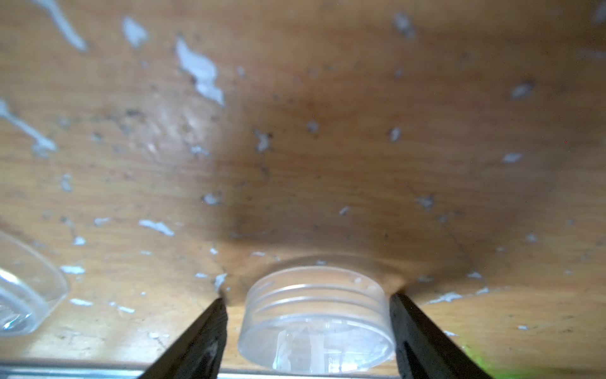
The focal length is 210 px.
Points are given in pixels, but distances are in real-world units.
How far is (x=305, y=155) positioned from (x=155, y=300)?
0.325ft

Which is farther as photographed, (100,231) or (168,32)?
(100,231)

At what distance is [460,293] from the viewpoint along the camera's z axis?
0.304 feet

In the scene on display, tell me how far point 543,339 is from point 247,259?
0.587 feet

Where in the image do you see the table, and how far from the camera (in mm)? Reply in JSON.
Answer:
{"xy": [295, 131], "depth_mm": 48}

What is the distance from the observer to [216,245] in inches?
2.85

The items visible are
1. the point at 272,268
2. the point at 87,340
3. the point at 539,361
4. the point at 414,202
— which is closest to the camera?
the point at 414,202

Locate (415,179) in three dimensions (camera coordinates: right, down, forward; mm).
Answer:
(29, -2, 56)

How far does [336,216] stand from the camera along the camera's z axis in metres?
0.064

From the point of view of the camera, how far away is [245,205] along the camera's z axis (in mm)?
61

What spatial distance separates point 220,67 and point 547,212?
9.5 cm

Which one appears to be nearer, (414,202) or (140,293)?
(414,202)

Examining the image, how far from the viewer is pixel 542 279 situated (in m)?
0.086

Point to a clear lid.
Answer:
[315, 324]

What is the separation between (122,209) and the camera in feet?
0.204

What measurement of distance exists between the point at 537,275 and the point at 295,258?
96 mm

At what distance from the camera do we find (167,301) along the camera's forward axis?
0.097 meters

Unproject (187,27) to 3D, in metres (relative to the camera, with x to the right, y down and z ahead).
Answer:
(-0.020, -0.026, 0.036)

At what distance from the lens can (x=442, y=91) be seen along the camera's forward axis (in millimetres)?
43
